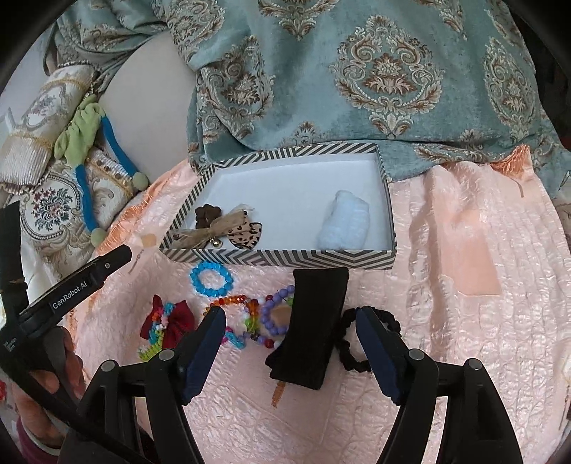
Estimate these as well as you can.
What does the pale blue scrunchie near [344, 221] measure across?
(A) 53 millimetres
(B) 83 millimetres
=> A
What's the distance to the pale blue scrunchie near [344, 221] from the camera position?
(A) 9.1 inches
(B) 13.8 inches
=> A
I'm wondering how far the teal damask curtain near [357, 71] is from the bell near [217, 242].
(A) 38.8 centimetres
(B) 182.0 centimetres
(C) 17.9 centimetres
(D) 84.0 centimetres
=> A
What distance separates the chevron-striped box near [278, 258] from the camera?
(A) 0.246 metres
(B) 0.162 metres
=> A
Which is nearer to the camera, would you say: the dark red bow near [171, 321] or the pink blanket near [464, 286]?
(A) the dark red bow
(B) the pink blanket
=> B
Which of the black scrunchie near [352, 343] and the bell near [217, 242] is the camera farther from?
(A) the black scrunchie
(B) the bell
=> B
